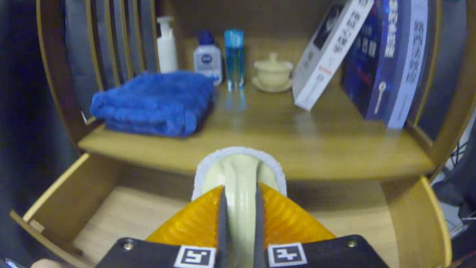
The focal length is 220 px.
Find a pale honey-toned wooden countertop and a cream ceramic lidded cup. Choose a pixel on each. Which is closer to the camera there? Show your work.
Pale honey-toned wooden countertop: at (278, 148), depth ≈ 29.1 cm
Cream ceramic lidded cup: at (272, 71), depth ≈ 42.9 cm
Comparison: 29.1 < 42.9
Closer: pale honey-toned wooden countertop
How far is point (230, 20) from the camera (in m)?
0.498
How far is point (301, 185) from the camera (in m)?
0.360
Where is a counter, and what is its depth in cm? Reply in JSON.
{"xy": [317, 148], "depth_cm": 28.6}
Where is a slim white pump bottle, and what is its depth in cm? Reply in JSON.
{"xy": [167, 45], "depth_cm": 46.7}
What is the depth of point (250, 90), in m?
0.485
